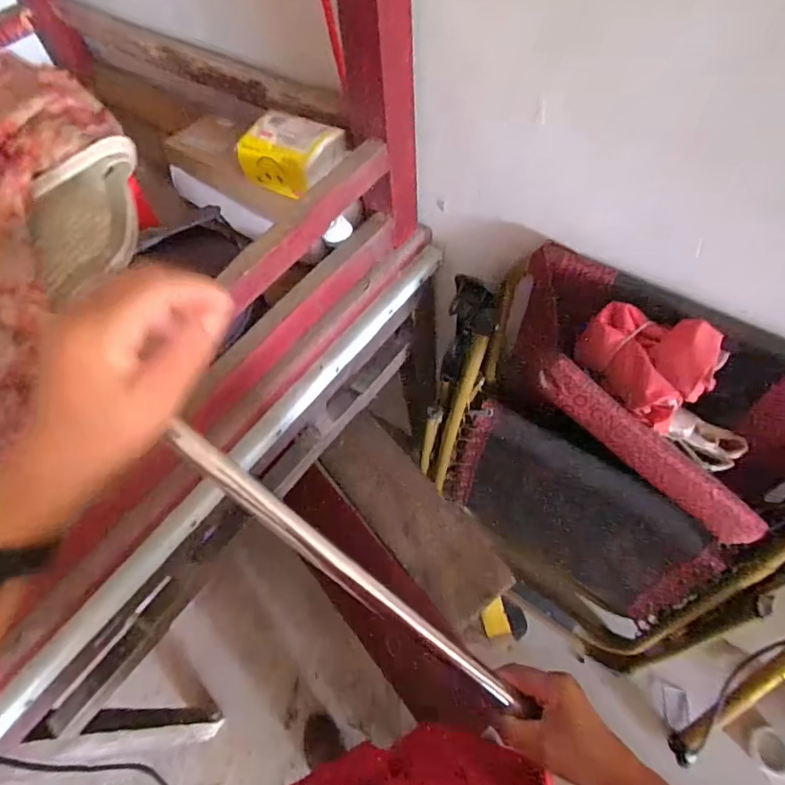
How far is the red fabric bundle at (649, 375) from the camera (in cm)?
62.9
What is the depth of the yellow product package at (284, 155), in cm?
70.0
